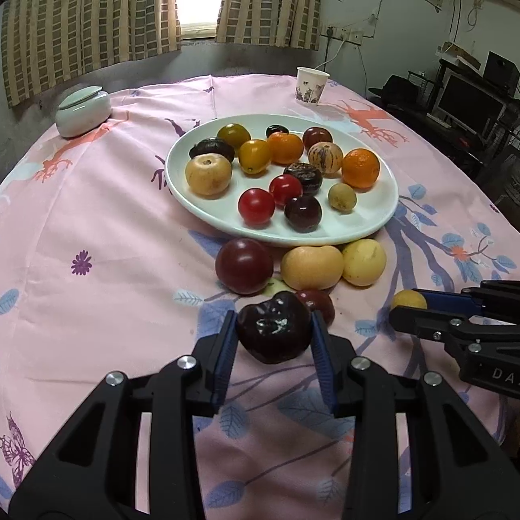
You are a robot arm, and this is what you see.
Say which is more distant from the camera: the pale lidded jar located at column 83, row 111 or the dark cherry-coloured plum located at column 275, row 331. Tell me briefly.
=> Probably the pale lidded jar.
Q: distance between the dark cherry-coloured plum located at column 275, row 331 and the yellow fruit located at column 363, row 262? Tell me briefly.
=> Roughly 0.100 meters in a straight line.
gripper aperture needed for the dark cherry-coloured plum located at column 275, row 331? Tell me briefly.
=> About 0.035 meters across.
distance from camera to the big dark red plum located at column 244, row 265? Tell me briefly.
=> About 0.159 meters.
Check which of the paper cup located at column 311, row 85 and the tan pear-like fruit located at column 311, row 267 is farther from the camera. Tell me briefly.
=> The paper cup, I'd say.
